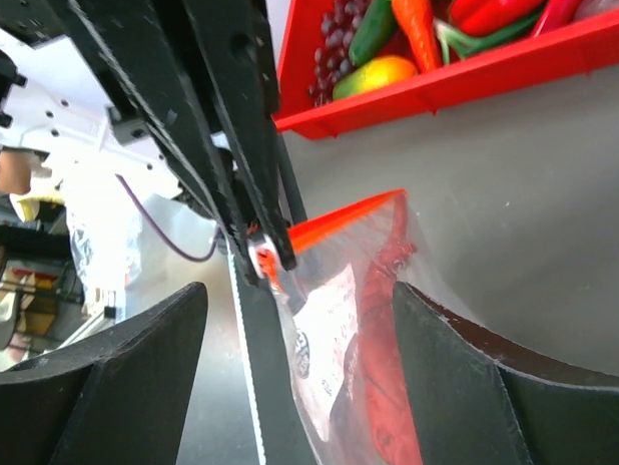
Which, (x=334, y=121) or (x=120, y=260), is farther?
(x=120, y=260)

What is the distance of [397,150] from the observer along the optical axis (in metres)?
0.480

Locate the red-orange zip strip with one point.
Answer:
(339, 221)

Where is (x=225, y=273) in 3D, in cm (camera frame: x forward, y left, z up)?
(63.8, 13.6, -6.6)

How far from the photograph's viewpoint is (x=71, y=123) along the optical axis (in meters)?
0.416

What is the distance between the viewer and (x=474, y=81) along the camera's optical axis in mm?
385

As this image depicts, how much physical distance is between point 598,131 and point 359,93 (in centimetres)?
24.5

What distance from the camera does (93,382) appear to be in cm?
6.9

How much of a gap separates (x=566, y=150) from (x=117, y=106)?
36.7 cm

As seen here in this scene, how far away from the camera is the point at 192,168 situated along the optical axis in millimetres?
134

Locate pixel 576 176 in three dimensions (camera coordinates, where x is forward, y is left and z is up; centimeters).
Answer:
(34.3, -23.5, 4.9)

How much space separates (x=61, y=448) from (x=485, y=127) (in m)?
0.441

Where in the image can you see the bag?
(359, 344)

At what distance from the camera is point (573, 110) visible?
1.180 ft

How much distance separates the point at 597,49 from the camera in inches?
12.78

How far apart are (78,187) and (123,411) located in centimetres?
92.2

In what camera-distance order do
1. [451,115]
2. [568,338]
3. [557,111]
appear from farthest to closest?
[451,115], [557,111], [568,338]

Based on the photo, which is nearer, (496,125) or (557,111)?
(557,111)

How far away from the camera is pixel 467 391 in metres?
0.081
